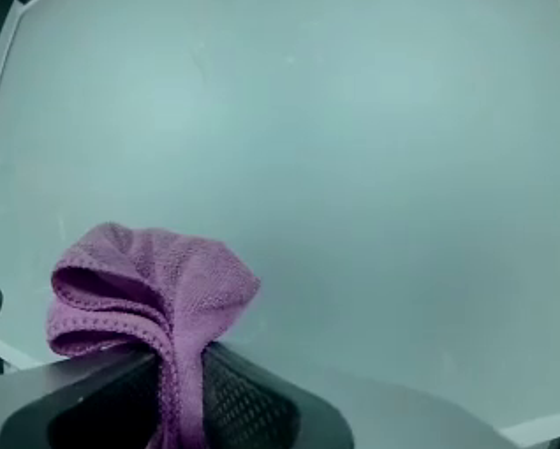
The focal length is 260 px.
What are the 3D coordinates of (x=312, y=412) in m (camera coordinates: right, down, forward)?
(0.011, 0.048, 0.063)

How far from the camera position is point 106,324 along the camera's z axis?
0.078 metres

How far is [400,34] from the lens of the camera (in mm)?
384

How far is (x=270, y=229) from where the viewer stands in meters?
0.380

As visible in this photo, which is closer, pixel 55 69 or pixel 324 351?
pixel 324 351

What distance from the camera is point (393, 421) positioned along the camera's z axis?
340 millimetres

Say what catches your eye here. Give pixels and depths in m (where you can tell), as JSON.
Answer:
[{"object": "cloth", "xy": [154, 300], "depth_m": 0.091}, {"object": "glass", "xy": [324, 122]}]

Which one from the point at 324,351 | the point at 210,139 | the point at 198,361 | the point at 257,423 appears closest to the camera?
the point at 257,423

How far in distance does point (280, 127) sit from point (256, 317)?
277 millimetres

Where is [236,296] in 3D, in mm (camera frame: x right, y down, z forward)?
(-16, 29, 106)

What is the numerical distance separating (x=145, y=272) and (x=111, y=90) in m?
0.531

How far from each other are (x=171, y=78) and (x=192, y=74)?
0.043 meters

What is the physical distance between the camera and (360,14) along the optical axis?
392 millimetres

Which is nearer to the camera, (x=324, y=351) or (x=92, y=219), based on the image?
(x=324, y=351)

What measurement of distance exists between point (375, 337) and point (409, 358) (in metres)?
0.057

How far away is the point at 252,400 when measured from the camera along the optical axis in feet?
0.244

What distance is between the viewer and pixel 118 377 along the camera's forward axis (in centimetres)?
6.3

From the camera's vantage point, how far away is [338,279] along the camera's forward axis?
36.7 centimetres
